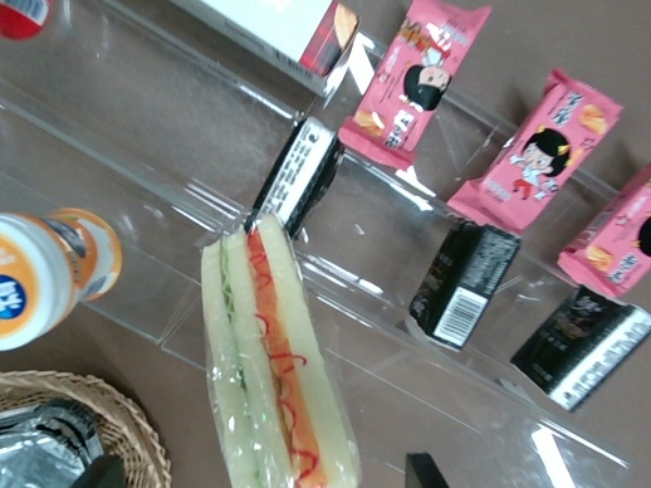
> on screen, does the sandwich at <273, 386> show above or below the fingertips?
above
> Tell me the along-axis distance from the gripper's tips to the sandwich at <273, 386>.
2.1in
